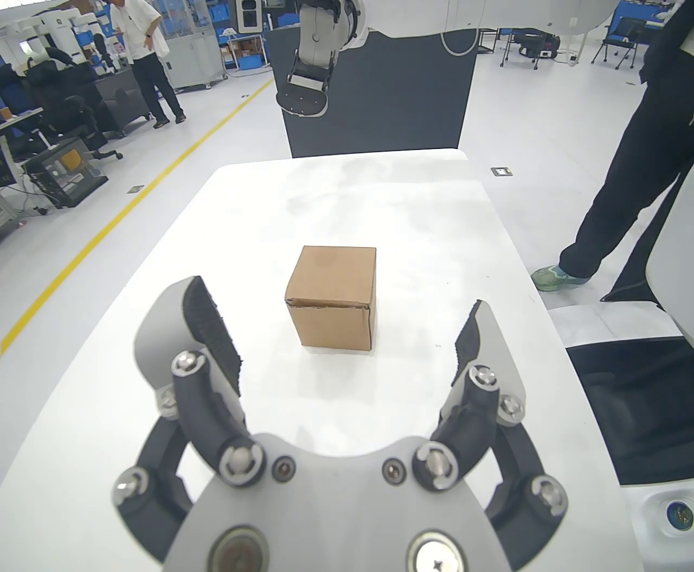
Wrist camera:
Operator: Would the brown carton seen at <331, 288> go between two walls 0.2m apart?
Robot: yes
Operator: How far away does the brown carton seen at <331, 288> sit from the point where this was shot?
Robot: 0.241m
